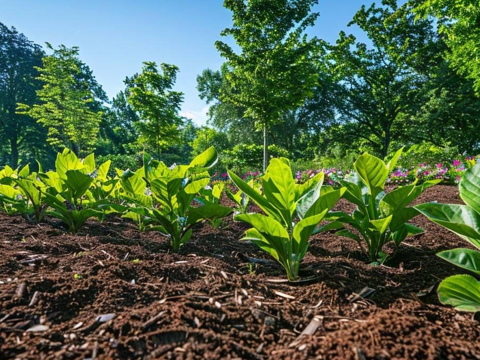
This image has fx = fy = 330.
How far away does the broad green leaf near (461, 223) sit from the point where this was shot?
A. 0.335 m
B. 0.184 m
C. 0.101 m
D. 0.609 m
D.
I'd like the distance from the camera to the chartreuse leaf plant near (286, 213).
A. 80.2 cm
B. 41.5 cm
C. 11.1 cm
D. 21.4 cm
A.
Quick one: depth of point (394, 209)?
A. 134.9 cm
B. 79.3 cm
B.
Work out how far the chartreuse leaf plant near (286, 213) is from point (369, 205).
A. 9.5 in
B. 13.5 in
A.
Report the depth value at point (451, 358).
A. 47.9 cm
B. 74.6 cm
A.
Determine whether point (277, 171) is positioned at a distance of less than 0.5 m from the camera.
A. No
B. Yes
A.
